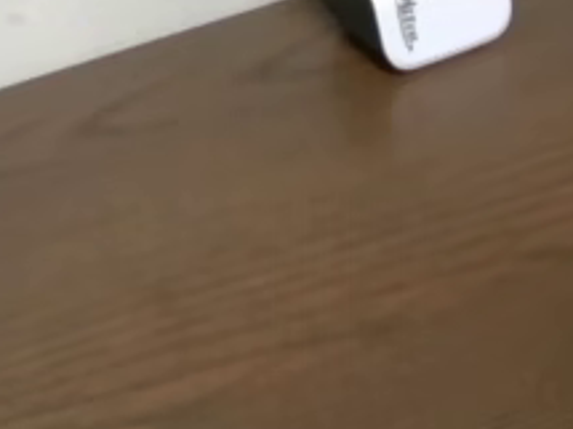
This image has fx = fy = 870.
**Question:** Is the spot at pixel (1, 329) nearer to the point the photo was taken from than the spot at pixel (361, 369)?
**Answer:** no

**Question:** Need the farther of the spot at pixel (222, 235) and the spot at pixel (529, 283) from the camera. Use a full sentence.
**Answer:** As for the spot at pixel (222, 235) and the spot at pixel (529, 283), the farther away is the spot at pixel (222, 235).

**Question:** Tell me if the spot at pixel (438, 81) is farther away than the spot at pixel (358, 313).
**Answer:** yes

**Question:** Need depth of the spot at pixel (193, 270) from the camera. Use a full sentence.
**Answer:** Looking through the camera, the spot at pixel (193, 270) is about 0.386 meters away.

